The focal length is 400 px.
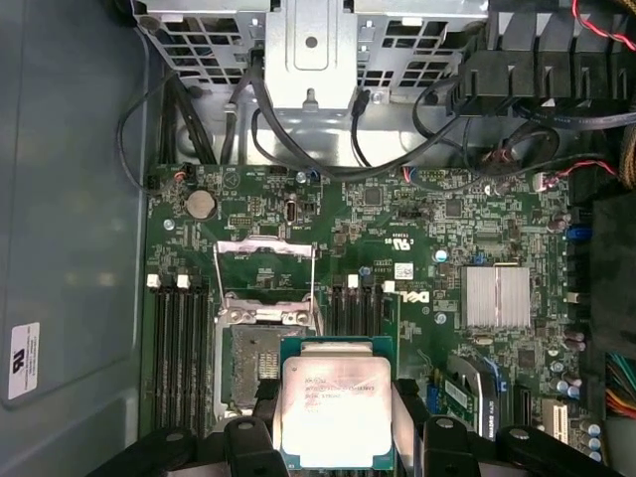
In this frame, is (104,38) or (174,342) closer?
(104,38)

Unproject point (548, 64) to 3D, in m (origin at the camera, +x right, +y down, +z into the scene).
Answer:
(0.126, -0.097, 0.212)

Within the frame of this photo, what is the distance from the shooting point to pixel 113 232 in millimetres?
243

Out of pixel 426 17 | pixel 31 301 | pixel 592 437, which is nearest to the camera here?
pixel 31 301

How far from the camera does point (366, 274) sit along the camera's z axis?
26.5 centimetres

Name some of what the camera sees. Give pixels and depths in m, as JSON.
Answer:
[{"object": "silver finned heat sink", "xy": [497, 296], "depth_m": 0.269}, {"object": "green circuit board", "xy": [397, 199], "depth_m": 0.283}, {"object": "cpu cover", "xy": [263, 245], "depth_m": 0.275}]

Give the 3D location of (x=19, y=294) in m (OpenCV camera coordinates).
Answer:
(-0.125, 0.022, 0.165)

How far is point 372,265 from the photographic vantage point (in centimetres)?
28.0

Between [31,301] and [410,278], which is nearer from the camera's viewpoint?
[31,301]

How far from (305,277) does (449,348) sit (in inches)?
4.44

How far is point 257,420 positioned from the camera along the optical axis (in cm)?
11.3

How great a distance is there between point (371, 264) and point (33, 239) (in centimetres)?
19.7

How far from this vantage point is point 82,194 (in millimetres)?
210

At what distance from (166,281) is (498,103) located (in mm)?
232

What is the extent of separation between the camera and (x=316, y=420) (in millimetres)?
152

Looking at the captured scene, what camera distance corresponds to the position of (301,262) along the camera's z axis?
0.920ft

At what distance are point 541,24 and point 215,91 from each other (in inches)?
8.69

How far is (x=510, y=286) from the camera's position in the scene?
26.9cm
